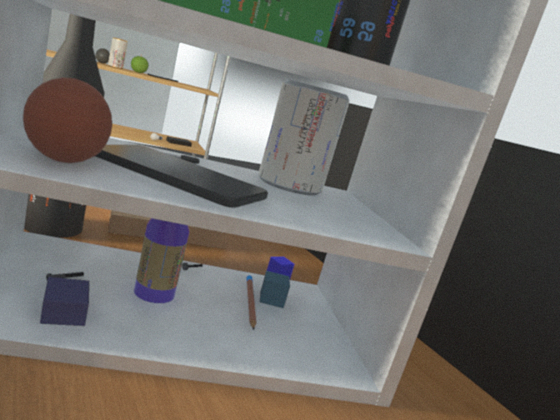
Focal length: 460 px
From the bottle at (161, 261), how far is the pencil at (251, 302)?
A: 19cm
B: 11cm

B: 11cm

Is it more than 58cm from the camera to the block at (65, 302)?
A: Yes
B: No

B: No

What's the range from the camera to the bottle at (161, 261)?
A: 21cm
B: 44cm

B: 44cm

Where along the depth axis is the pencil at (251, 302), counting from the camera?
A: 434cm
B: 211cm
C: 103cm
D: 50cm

D: 50cm

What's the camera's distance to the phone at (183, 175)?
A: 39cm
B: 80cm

A: 39cm

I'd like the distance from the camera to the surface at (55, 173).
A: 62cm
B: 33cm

B: 33cm

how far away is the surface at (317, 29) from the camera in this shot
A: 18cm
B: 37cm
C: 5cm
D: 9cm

B: 37cm

